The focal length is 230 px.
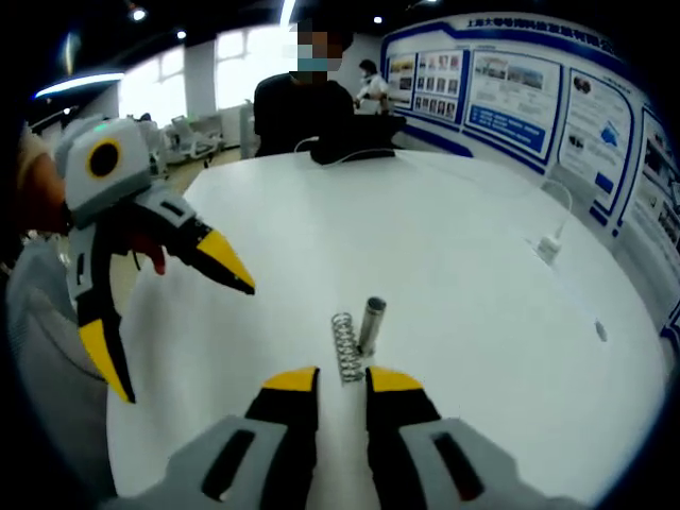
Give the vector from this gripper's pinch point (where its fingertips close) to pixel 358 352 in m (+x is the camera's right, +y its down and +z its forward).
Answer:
(0.007, 0.005, 0.030)

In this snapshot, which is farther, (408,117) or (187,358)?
(408,117)

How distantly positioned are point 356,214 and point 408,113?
3.742 meters

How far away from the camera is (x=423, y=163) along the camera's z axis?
535 millimetres

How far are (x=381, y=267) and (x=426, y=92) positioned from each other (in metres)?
3.484

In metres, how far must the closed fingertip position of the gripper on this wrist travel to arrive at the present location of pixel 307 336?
0.051

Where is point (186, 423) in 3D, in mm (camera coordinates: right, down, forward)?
(-112, 115, 97)

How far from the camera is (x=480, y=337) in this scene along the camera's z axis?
0.164m

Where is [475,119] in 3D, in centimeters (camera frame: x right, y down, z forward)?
(149.4, -162.5, 181.5)

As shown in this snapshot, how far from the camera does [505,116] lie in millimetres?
1419

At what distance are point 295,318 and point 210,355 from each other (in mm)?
79

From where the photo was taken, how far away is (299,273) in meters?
0.215

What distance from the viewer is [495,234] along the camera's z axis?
0.293 meters

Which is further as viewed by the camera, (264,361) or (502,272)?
(502,272)

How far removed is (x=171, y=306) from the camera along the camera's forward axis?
17.0 centimetres

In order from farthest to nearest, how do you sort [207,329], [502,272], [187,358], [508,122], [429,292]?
[508,122]
[502,272]
[429,292]
[207,329]
[187,358]

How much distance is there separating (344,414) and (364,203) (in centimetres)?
28.3

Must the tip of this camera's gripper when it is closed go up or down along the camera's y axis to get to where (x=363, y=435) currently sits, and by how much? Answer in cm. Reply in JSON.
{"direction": "down", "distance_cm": 4.8}

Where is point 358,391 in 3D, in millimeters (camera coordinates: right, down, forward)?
(10, 88, 134)

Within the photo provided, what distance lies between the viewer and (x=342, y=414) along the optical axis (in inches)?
4.76

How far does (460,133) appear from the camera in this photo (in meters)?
2.125

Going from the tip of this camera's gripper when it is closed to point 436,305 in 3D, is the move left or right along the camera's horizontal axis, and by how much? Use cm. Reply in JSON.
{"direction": "right", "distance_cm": 8.1}

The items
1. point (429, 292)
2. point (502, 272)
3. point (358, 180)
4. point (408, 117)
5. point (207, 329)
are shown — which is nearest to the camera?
point (207, 329)

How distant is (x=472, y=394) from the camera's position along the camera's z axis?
0.126 m

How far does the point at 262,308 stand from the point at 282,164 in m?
0.401

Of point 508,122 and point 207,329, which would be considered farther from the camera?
point 508,122

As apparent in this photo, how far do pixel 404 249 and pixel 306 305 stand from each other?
0.130 m
